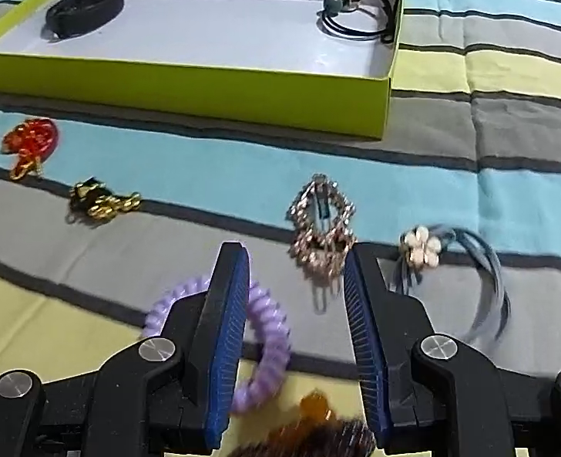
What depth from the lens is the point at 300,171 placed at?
0.689ft

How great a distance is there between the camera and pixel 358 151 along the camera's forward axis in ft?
0.704

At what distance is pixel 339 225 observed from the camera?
0.188 meters

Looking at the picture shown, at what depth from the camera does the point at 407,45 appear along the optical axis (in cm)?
27.2

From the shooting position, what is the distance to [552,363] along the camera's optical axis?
14.1cm

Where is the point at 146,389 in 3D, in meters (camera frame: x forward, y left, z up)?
(0.075, 0.022, -0.028)

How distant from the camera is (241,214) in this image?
0.650ft

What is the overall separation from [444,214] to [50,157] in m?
0.196

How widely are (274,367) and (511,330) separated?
83mm

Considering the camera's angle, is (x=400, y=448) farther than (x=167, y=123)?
No

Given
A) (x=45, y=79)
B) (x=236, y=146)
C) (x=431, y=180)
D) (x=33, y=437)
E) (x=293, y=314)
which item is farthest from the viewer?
(x=45, y=79)

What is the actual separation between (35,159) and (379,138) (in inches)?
6.89

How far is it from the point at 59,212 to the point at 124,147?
0.048 meters

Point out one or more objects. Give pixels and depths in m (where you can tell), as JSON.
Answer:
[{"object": "flower hair tie", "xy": [424, 247]}, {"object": "lime-green box", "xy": [173, 89], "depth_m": 0.226}, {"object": "purple spiral tie", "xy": [258, 340]}, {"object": "rhinestone clip", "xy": [321, 224], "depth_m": 0.190}]

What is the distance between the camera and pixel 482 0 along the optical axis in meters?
0.300

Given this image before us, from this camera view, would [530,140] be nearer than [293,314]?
No

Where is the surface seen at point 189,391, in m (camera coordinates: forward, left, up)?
(0.078, 0.016, -0.029)

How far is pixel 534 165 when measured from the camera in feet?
0.640
